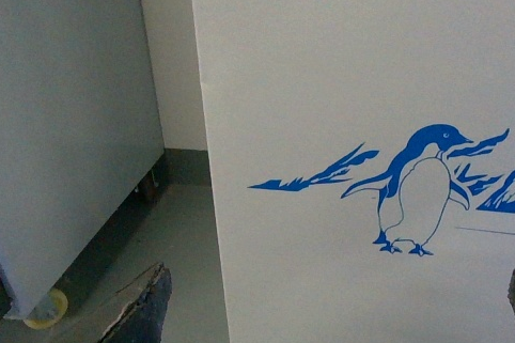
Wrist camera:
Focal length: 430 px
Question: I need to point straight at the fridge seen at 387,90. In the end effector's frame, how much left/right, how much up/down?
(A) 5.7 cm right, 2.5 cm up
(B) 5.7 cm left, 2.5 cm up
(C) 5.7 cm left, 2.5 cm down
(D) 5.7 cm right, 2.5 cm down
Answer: D

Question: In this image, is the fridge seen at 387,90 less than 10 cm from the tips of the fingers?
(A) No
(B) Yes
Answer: A

